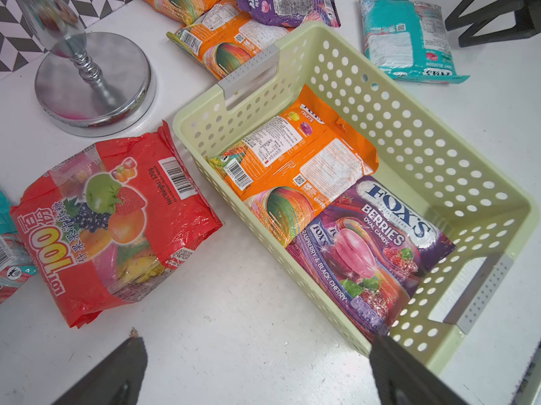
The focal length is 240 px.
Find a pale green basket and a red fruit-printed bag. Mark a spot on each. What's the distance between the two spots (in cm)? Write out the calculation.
Pale green basket: pixel (433, 170), depth ≈ 26.7 cm
Red fruit-printed bag: pixel (113, 217), depth ≈ 22.8 cm
Difference across the image ≈ 33.9 cm
Depth difference = 26.7 - 22.8 = 3.9 cm
Straight-line distance = √(difference across the image² + depth difference²) = √(33.9² + 3.9²) = 34.1 cm
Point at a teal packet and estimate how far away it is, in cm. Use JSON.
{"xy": [405, 33], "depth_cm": 36.4}
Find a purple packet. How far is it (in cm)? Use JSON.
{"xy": [282, 3], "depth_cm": 35.0}
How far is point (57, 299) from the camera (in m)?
0.214
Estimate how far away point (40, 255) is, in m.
0.217
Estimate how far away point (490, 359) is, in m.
0.254
